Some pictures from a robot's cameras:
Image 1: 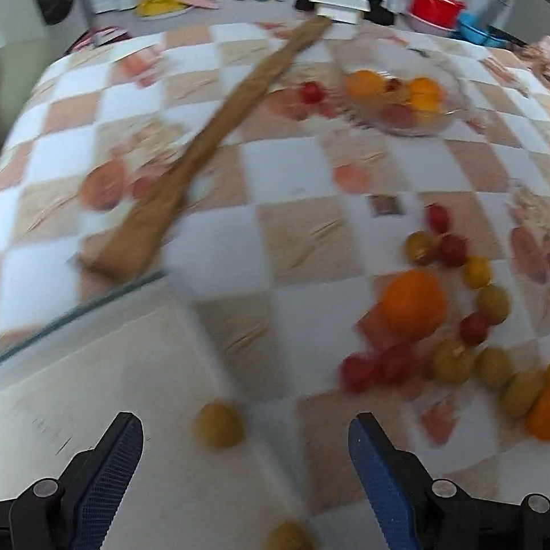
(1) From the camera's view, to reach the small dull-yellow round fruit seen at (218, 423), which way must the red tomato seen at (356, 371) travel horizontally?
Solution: Left.
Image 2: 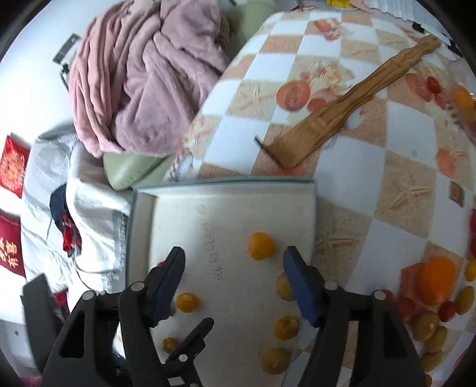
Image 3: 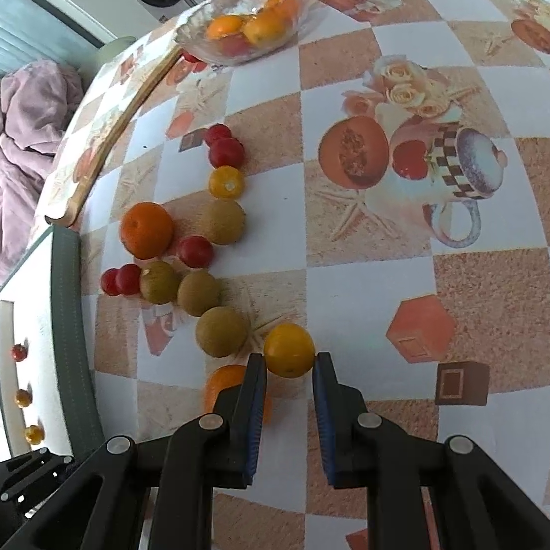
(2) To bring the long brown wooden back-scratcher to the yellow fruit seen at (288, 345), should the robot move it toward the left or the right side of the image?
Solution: Right.
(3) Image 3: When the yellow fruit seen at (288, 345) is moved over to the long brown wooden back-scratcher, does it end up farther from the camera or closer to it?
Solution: Farther.
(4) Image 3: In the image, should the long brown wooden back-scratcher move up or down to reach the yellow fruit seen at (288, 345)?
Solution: Down.
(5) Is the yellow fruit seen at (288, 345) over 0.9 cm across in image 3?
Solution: Yep.
